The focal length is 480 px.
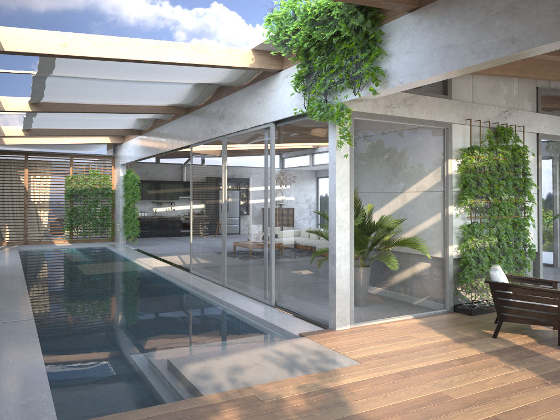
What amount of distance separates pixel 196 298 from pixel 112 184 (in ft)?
35.7

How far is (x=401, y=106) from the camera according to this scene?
6.29m

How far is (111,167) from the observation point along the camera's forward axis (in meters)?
17.6

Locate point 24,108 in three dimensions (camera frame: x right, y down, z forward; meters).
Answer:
(-4.74, -1.89, 9.01)

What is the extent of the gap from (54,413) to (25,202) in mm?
14436

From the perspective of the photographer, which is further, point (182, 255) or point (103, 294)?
point (182, 255)

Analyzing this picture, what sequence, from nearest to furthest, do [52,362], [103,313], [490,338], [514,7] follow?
[514,7] < [52,362] < [490,338] < [103,313]

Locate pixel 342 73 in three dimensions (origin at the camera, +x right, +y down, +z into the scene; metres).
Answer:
(0.69, -1.51, 5.36)

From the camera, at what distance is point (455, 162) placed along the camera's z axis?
22.5 ft

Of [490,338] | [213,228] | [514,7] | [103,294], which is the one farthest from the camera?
[213,228]

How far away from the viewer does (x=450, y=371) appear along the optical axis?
448cm

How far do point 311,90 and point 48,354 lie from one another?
4.24 metres

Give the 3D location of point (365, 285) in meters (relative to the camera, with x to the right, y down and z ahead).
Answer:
(1.07, 0.95, 6.10)

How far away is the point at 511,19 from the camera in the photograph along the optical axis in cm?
375

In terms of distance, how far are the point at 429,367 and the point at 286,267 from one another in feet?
9.36

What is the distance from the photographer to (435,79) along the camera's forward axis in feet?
14.9

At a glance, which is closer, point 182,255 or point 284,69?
point 284,69

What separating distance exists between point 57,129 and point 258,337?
32.8 feet

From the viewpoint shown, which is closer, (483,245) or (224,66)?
(224,66)

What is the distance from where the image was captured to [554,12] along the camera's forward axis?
3.46 meters

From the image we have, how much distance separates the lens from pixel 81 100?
8.94 metres

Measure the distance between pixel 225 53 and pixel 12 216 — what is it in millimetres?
12804

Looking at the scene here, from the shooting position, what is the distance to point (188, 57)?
20.3ft
